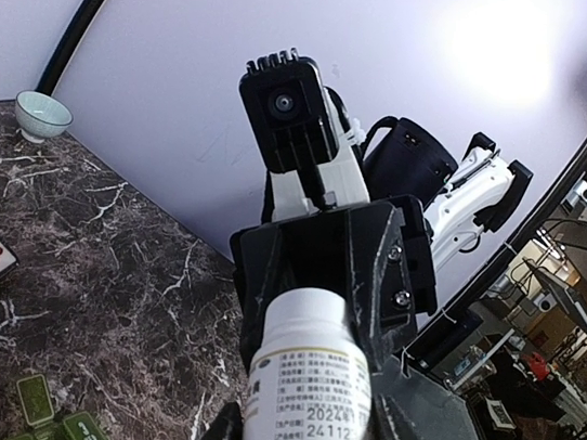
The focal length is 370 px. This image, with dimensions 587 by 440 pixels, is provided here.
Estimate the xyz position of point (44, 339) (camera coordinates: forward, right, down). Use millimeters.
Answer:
(297, -246, 117)

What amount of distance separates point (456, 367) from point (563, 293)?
355mm

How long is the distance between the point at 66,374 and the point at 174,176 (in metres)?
0.50

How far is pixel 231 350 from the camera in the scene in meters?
0.48

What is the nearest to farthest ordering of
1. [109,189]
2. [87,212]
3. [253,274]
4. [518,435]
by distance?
[253,274] < [87,212] < [109,189] < [518,435]

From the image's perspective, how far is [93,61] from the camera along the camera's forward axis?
2.185 feet

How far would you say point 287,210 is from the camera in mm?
182

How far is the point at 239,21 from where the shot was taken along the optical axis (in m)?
0.62

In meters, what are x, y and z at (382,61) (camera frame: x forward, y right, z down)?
(0.627, 0.163, -0.291)

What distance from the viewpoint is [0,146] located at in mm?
447

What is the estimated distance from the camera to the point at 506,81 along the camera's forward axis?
611 mm

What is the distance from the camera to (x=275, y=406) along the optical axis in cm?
7.7

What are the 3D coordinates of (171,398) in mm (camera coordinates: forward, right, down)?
(353, -131, 190)

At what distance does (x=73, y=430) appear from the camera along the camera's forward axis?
0.23 meters

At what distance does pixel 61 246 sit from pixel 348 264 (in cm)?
42.4

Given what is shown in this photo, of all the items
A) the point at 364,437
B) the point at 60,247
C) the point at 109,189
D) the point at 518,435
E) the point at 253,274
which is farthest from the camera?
the point at 518,435

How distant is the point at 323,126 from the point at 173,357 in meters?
0.35

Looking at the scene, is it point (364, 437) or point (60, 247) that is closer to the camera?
point (364, 437)

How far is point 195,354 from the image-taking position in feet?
1.42

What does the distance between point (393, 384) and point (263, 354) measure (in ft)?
2.26

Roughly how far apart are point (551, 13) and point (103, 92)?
0.95 metres

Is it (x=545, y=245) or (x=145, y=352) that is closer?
(x=145, y=352)

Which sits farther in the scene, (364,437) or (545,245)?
(545,245)
